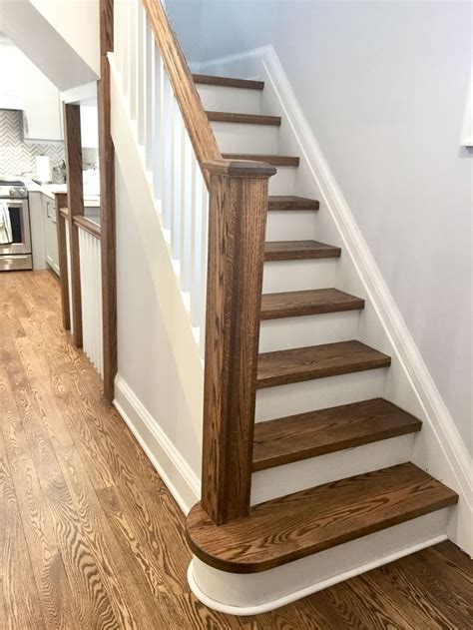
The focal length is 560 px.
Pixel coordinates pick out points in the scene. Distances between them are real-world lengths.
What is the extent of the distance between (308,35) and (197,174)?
1.53m

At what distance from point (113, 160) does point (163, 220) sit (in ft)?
2.57

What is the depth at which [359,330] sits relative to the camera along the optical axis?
2578mm

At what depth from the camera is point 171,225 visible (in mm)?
2109

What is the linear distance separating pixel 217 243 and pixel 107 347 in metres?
1.66

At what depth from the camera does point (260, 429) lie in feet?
6.98

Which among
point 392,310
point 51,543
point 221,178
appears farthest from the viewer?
point 392,310

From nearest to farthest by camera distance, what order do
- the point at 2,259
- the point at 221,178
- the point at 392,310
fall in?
the point at 221,178 → the point at 392,310 → the point at 2,259

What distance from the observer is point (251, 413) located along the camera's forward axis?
5.82 ft

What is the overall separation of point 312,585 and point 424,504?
503 millimetres

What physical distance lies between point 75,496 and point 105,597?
590mm

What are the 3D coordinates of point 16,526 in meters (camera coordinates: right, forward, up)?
(-0.83, 2.11, -0.80)

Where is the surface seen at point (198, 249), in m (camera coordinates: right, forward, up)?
(-0.14, 2.06, 0.24)

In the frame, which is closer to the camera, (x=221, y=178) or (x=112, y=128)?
(x=221, y=178)

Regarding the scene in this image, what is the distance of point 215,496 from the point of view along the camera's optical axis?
1.83 meters

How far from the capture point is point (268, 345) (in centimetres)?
238

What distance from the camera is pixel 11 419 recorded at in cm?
290

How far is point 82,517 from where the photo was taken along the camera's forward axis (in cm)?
219

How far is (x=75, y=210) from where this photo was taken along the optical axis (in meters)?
3.73

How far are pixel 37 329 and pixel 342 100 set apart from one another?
112 inches

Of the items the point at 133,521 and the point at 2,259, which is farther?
the point at 2,259

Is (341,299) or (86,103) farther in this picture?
(86,103)

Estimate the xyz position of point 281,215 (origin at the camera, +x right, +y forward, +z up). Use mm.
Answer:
(229, 2807, 504)
